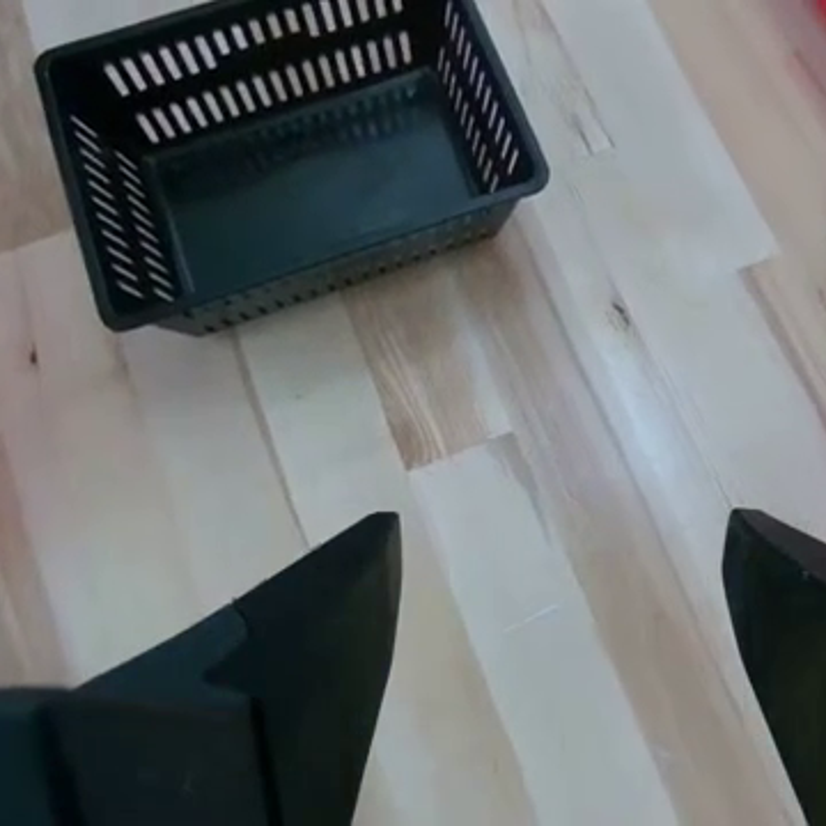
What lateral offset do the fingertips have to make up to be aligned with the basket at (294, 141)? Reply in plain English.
Just about 9.6 centimeters left.
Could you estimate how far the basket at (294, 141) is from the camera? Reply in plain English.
About 31.6 centimeters.
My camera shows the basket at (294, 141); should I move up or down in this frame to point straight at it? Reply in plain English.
Go up.
